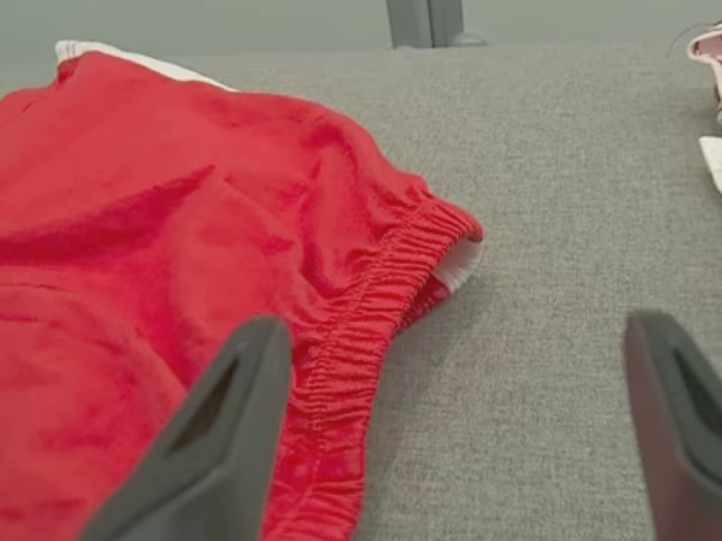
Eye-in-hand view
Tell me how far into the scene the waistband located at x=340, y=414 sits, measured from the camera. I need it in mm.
206 millimetres.
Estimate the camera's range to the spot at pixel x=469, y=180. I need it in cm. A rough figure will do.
32 centimetres.
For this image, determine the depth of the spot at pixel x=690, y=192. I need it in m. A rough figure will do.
0.29 metres.
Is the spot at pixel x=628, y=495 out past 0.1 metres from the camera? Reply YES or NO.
YES.
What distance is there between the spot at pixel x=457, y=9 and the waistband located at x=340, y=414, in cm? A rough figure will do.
62 centimetres.
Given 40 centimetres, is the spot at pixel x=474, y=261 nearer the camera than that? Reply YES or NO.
YES.
